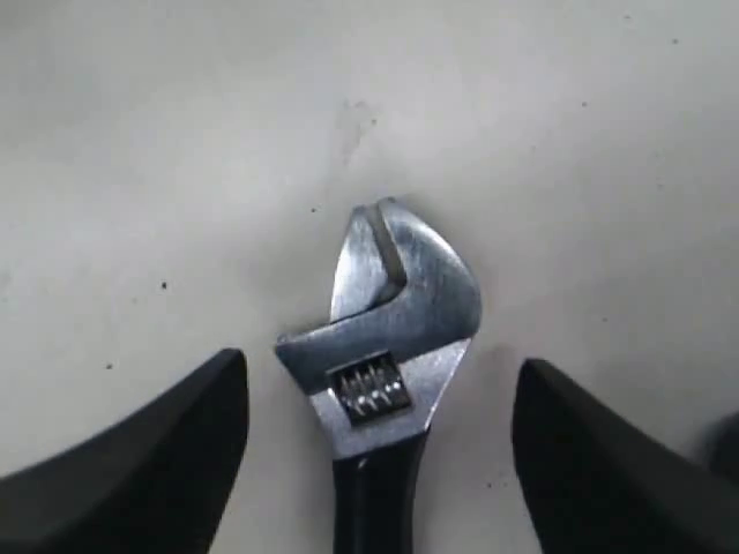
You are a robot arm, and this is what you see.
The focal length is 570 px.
Question: How far is the point at (721, 388) to the point at (61, 429) (mm)? Roughly is fine. Just the number.
Answer: 172

Question: depth from camera for the point at (480, 339)
Report lengths in mm. Roughly is fine. Just the number.
Answer: 148

Question: Quick one: depth of the point at (73, 439) (mm)? Roughly is fine. Just the number.
Answer: 153

Question: does the camera sit more than 270 mm from the point at (61, 429)
True or false?
Answer: False.

Question: Estimate depth: the point at (650, 287). Report lengths in mm. Roughly is fine. Just the number.
Answer: 146

